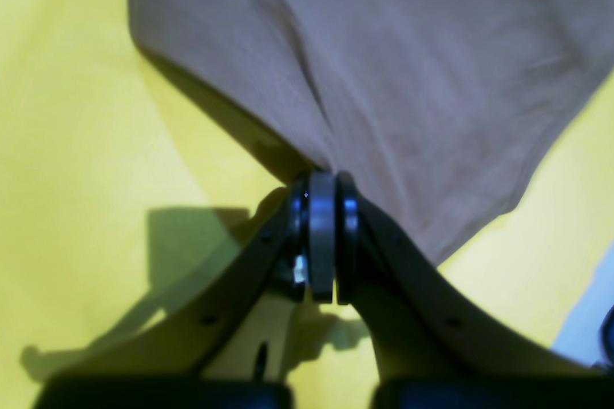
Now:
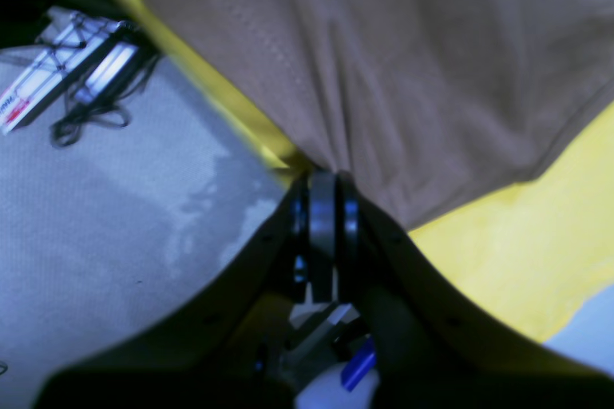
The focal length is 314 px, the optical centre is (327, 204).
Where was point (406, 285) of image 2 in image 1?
on the gripper
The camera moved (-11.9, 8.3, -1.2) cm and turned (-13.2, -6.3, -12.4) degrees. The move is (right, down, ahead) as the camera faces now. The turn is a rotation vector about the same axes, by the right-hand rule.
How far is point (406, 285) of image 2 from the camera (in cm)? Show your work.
Match in image 1: it moves with the camera, so can't triangulate
Estimated depth ≈ 6.6 cm
